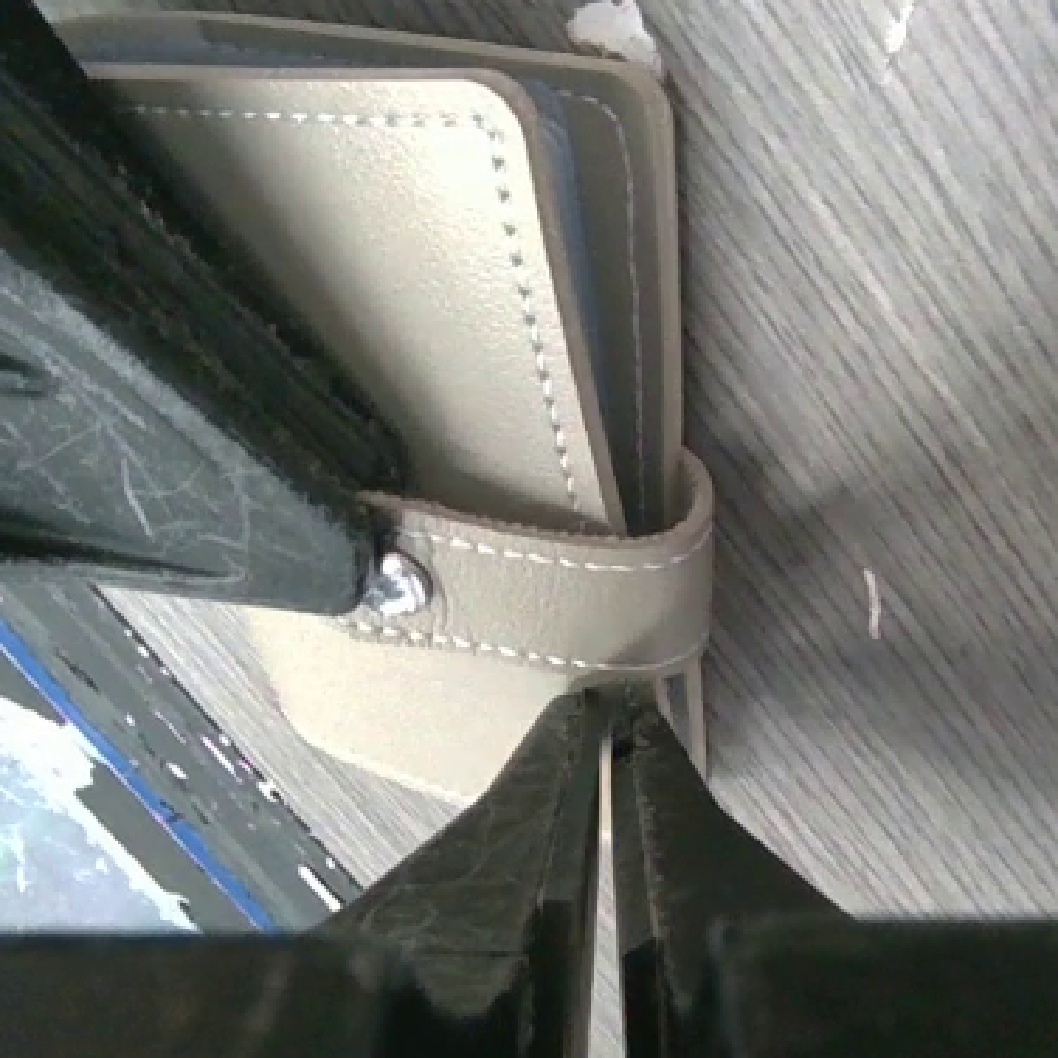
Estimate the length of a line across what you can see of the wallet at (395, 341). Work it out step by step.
Actual size ≈ 9.3 cm
Opposite edges: (361, 28), (445, 795)
Size in pixels = √((445 - 361)² + (795 - 28)²) = 772 px
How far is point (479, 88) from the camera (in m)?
0.098
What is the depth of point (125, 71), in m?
0.114
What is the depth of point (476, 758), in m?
0.155
